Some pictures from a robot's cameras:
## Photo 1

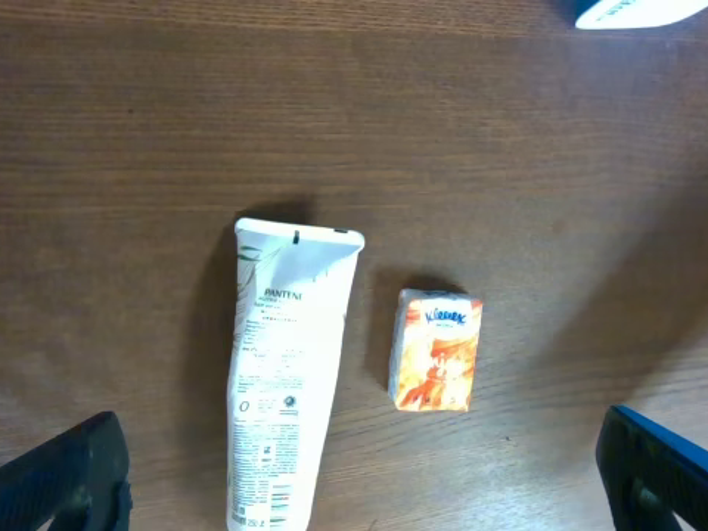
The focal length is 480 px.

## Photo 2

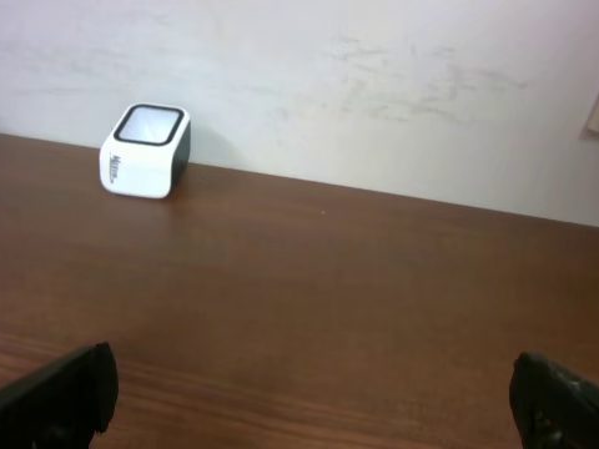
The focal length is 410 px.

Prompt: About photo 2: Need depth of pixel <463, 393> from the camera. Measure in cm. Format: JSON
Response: {"answer_cm": 31.1}

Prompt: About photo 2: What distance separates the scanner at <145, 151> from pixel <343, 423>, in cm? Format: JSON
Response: {"answer_cm": 38.6}

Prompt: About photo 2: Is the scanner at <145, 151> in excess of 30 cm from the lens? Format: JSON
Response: {"answer": true}

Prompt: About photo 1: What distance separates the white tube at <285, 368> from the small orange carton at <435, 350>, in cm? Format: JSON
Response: {"answer_cm": 9.4}

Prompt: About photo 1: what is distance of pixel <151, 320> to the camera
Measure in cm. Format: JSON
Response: {"answer_cm": 28.3}

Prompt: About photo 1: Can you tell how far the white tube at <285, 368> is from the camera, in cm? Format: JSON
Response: {"answer_cm": 27.3}

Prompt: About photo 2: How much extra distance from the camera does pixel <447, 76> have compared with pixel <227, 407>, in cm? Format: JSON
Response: {"answer_cm": 26.2}

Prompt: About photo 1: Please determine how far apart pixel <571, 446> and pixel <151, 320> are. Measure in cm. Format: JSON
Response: {"answer_cm": 32.5}

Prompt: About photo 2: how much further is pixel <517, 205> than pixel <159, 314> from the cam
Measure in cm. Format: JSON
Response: {"answer_cm": 26.9}

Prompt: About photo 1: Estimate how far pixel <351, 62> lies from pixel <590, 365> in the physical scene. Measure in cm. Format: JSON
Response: {"answer_cm": 28.1}

